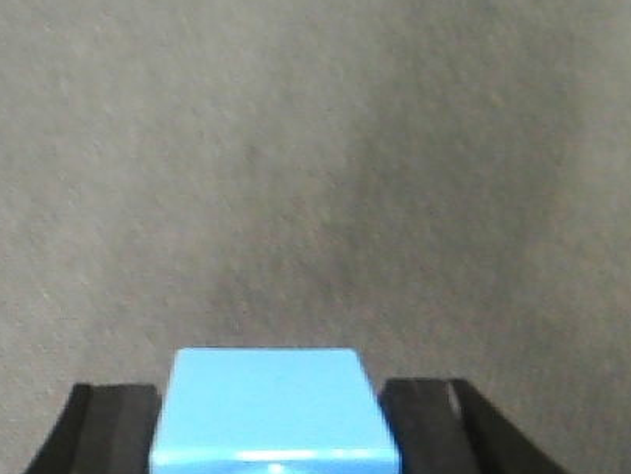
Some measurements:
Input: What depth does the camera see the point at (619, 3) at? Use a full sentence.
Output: In this image, the depth of the point at (619, 3) is roughly 23.1 cm.
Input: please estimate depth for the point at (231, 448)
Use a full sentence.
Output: From the viewpoint of this photo, the point at (231, 448) is 8.9 cm away.
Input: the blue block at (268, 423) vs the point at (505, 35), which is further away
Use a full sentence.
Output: Looking at the blue block at (268, 423) and the point at (505, 35), the one further back is the point at (505, 35).
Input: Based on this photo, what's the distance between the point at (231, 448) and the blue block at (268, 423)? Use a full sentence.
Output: From the point at (231, 448) to the blue block at (268, 423) it is 0.7 cm.
